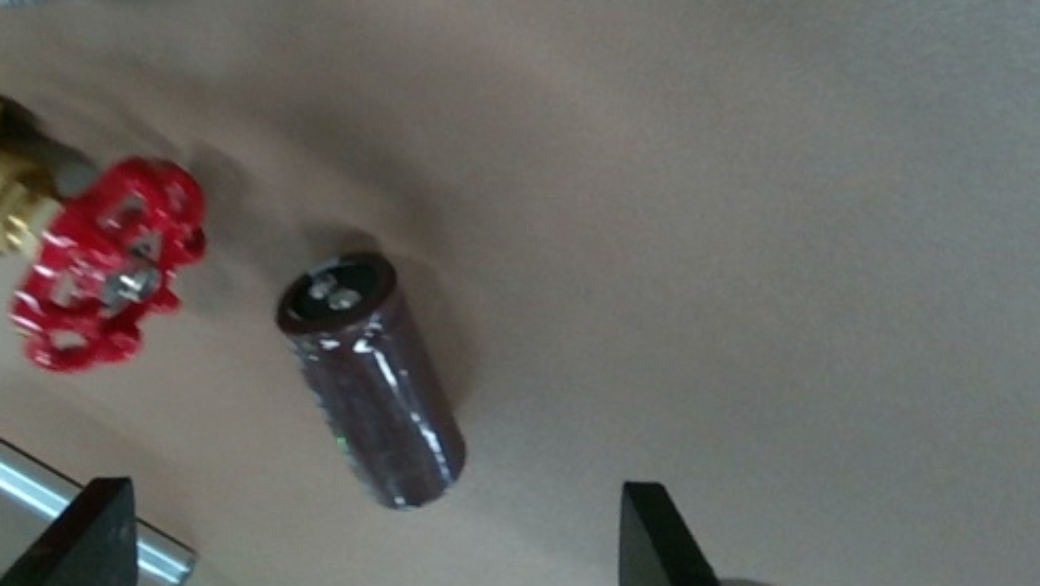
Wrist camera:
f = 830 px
Compared with the dark electrolytic capacitor near [374, 381], which side edge of the frame is the red handwheel near [81, 262] farther from, right or left?
=> Right
Reading the image from its top edge downward, does the red handwheel near [81, 262] come after the dark electrolytic capacitor near [374, 381]?
=> No
Does nudging the red handwheel near [81, 262] toward the right edge of the picture mean closing in on the dark electrolytic capacitor near [374, 381] sideways?
=> Yes
